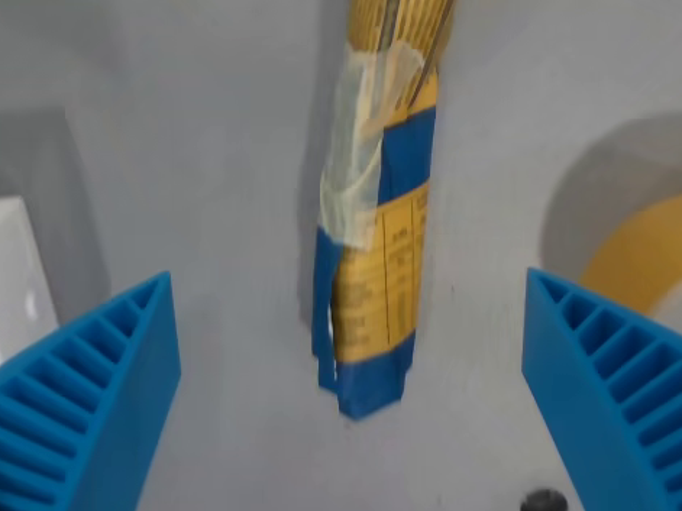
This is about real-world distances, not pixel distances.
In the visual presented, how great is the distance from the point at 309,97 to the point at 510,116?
0.064m

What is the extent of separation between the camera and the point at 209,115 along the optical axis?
279 mm

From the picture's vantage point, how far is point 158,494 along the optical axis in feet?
1.087

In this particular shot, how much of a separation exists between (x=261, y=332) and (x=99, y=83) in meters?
0.098

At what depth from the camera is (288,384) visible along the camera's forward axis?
0.315m

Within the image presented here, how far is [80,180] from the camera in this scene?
0.287 meters

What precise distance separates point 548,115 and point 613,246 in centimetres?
4.9

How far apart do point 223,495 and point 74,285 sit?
9.9 centimetres

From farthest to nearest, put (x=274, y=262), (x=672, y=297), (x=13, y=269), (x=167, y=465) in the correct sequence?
(x=167, y=465) → (x=274, y=262) → (x=13, y=269) → (x=672, y=297)

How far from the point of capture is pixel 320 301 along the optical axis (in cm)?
27.1

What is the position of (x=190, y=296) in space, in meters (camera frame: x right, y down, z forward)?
(-0.052, 0.014, 0.302)

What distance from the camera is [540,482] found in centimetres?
33.0

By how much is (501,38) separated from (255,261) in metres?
0.107

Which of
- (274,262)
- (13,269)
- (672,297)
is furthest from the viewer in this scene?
(274,262)

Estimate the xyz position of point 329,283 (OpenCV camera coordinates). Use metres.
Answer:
(-0.003, 0.008, 0.260)

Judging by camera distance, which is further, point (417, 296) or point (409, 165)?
point (417, 296)

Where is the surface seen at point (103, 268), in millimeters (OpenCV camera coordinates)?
(-80, 4, 298)

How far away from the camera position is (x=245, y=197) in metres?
0.289

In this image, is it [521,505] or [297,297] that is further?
[521,505]

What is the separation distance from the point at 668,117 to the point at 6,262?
0.211m

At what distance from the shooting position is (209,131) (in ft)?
0.923

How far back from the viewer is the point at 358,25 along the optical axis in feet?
0.798

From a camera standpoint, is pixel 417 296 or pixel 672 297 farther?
pixel 417 296
